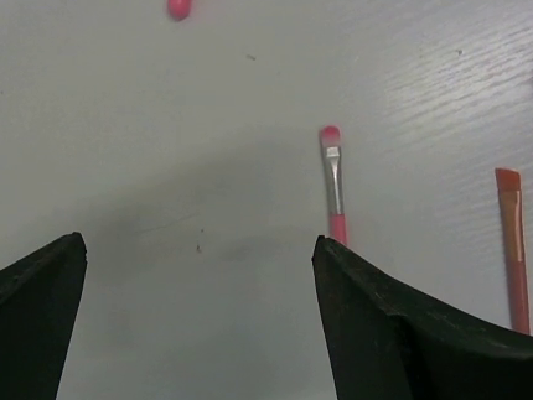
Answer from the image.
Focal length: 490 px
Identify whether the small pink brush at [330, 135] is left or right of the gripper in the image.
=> Pretty sure it's right.
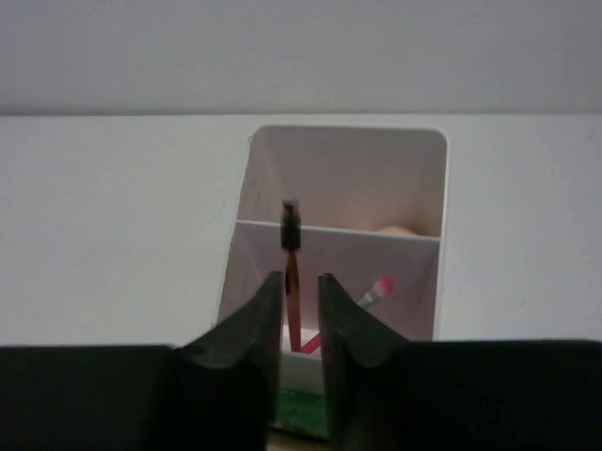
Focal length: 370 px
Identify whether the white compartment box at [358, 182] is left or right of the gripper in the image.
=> Pretty sure it's right.
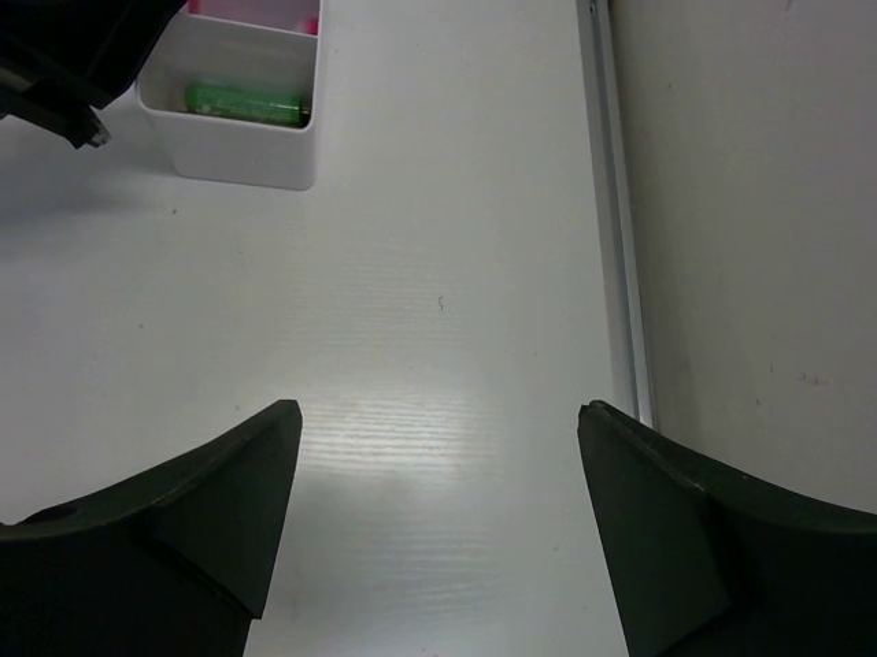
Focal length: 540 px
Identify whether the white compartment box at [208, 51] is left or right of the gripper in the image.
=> Pretty sure it's left.
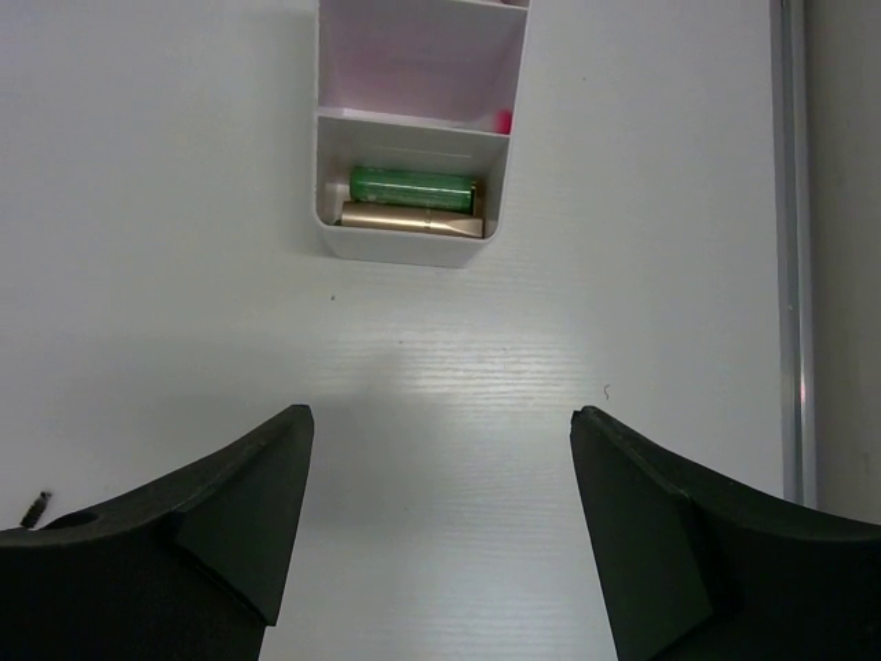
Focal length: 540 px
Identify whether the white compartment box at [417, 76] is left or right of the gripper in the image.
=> Pretty sure it's left.
